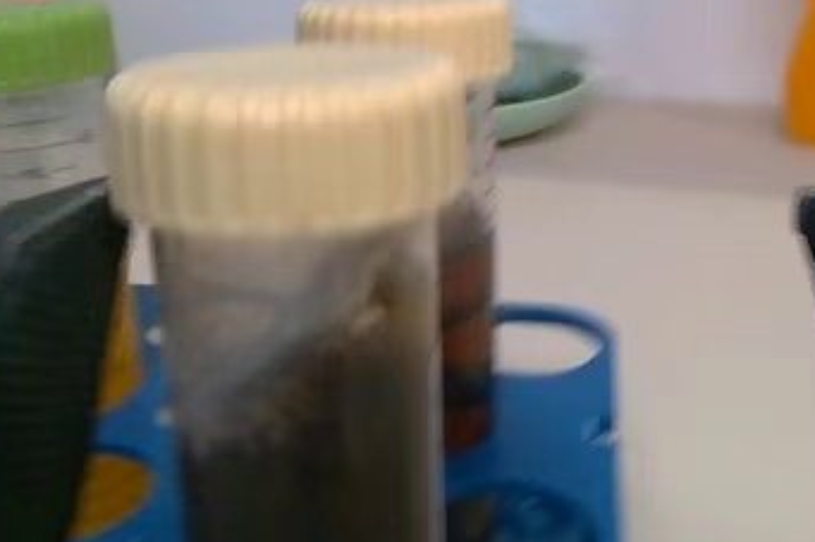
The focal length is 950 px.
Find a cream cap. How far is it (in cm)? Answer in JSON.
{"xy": [307, 137], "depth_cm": 7.4}
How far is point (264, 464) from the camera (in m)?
0.08
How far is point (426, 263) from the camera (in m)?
0.08
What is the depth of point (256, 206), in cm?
7.3
